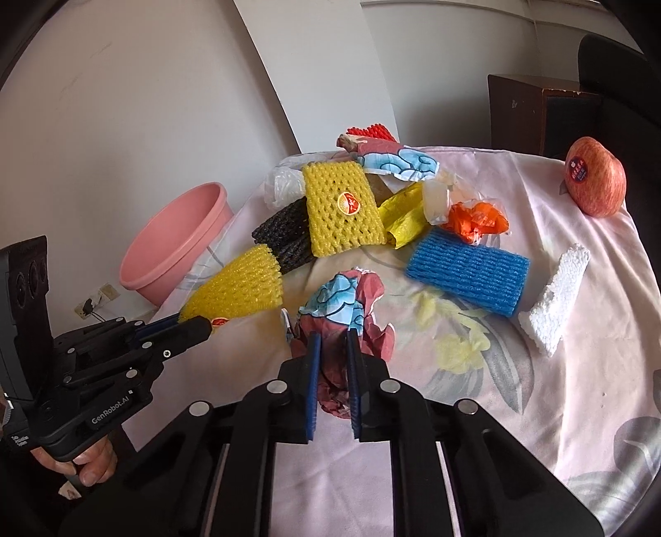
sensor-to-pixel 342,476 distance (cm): 11.0
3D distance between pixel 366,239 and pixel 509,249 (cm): 12.3
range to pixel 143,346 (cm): 11.9
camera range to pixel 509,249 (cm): 17.4
